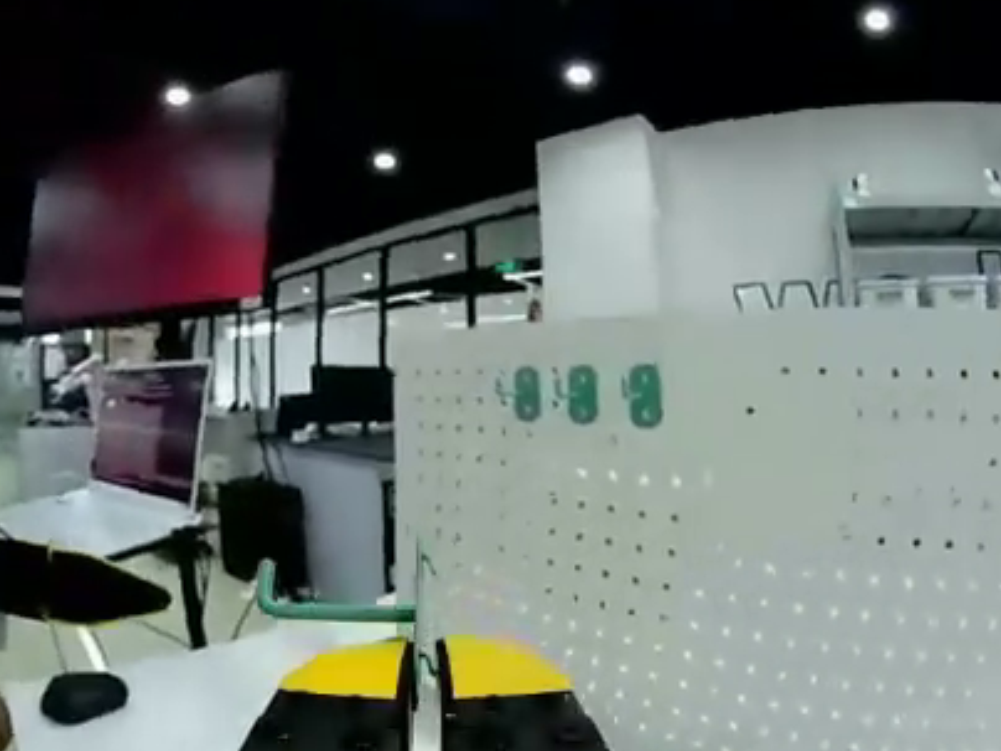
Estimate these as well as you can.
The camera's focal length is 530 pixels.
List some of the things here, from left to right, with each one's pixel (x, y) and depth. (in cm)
black computer mouse: [70, 697]; 35.1 cm
large red display screen: [169, 214]; 66.4 cm
black computer monitor: [343, 395]; 303.6 cm

